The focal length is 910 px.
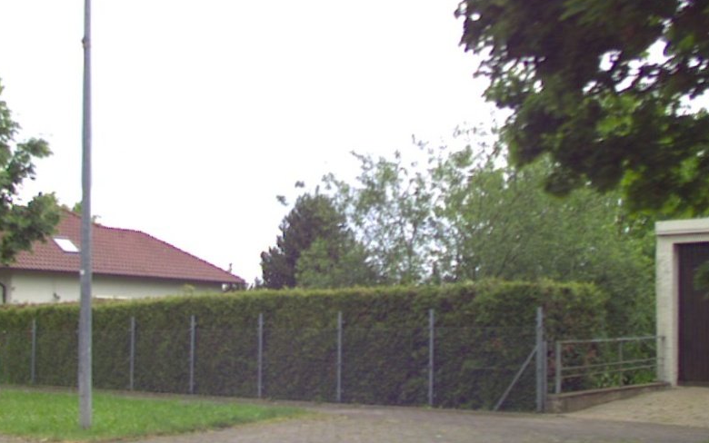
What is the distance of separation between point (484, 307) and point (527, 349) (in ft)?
3.13

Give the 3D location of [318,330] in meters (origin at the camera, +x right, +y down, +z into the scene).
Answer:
(-0.66, 1.89, 16.03)

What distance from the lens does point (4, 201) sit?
1576 cm

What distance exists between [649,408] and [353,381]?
471 cm

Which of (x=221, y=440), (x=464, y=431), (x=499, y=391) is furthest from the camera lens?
(x=499, y=391)

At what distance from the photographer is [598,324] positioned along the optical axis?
1542cm

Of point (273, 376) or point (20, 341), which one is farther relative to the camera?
point (20, 341)

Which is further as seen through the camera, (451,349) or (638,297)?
(638,297)

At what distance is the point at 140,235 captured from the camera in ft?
143

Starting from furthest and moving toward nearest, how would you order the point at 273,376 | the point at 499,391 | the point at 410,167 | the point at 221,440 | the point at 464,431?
the point at 410,167 → the point at 273,376 → the point at 499,391 → the point at 464,431 → the point at 221,440

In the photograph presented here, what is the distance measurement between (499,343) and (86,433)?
6.36m

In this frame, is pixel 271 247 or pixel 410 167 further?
pixel 271 247

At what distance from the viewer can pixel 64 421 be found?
1166 centimetres

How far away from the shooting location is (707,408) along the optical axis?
13.5 metres

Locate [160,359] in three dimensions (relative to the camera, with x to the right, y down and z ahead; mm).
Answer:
(-4034, 2787, 18402)

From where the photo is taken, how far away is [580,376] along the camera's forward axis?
47.9ft

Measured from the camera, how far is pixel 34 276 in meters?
35.7

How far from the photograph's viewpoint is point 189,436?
35.7ft

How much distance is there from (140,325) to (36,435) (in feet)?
26.8

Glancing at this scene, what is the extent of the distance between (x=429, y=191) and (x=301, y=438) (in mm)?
8927

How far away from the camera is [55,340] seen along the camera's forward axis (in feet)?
68.0

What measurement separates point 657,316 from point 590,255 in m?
2.52

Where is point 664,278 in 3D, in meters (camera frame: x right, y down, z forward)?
(5.66, 1.05, 17.39)
